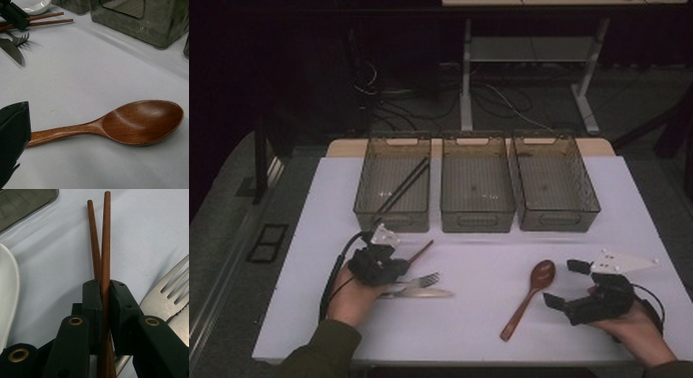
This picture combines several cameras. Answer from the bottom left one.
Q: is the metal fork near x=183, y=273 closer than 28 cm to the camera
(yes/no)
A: yes
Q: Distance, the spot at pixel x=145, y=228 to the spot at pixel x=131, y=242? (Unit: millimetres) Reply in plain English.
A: Between the spot at pixel x=145, y=228 and the spot at pixel x=131, y=242, the distance is 20 mm.
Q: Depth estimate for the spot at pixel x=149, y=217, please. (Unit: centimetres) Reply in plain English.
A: Looking through the camera, the spot at pixel x=149, y=217 is about 14.7 cm away.
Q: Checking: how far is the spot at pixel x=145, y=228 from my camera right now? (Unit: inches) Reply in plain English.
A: Looking through the camera, the spot at pixel x=145, y=228 is about 5.6 in away.
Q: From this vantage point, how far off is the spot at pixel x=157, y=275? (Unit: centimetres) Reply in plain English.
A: From the lens, the spot at pixel x=157, y=275 is about 12.8 cm away.
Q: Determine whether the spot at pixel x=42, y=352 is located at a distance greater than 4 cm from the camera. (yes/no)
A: yes
